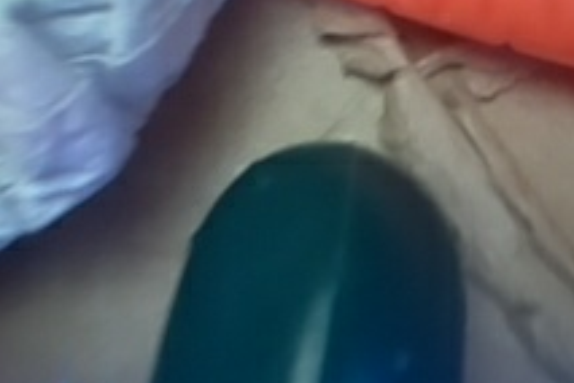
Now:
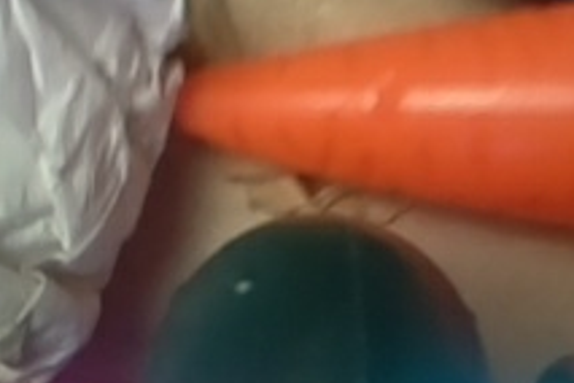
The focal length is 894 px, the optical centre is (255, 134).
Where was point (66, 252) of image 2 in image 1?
[114, 56]
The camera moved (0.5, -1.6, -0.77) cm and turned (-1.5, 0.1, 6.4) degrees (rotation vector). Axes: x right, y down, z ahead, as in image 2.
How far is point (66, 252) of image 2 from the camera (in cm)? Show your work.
Same point in image 1: (114, 56)
Lens distortion: small
Without the rotation = (114, 56) rotated by (1.5, -0.1, -6.4) degrees = (103, 49)
Disparity in y = 49 - 252 = -203 px
Pixels from centre = 49 - 134 = -85 px
Depth = (focal length * move down - pixels from centre * move ahead) / disparity = (894 * (-1.6) - (-85) * (-0.77)) / (-203) = (-1430.4 - 65.45) / (-203) = -1495.85 / (-203) = 7.4 cm
